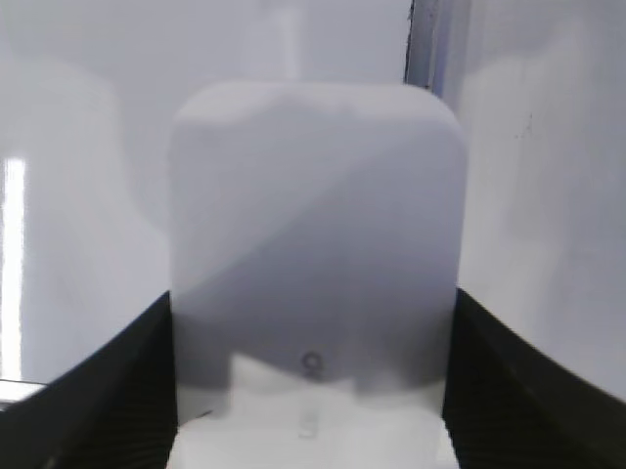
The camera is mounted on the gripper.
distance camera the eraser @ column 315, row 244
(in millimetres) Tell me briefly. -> Around 102 mm.
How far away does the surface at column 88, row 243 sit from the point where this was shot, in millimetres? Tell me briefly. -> Roughly 244 mm from the viewpoint.
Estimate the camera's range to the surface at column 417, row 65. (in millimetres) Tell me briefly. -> The surface at column 417, row 65 sits about 231 mm away.
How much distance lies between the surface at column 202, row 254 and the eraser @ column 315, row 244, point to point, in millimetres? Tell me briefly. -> Straight line: 24 mm.
